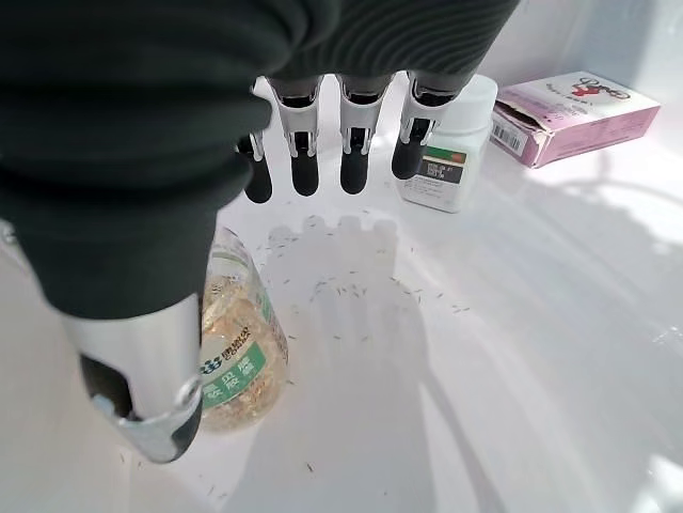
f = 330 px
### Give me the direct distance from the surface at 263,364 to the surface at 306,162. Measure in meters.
It's about 0.083 meters.

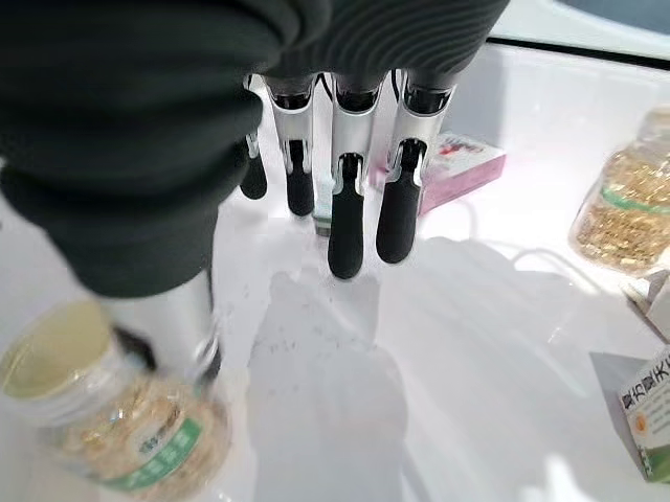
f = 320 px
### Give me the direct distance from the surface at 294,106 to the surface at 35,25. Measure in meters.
It's about 0.082 meters.

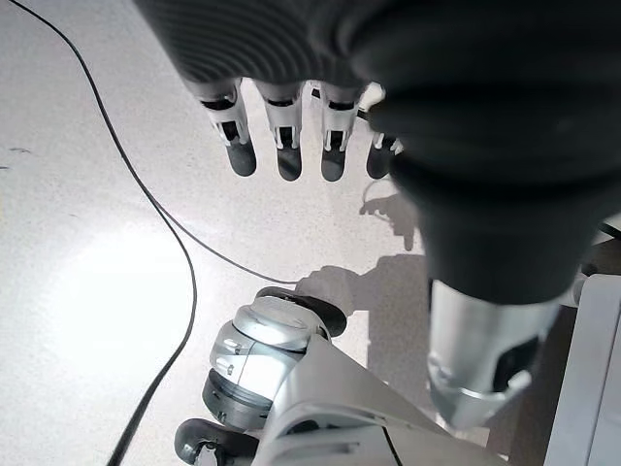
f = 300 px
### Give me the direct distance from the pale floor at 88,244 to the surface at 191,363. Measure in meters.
It's about 0.305 meters.

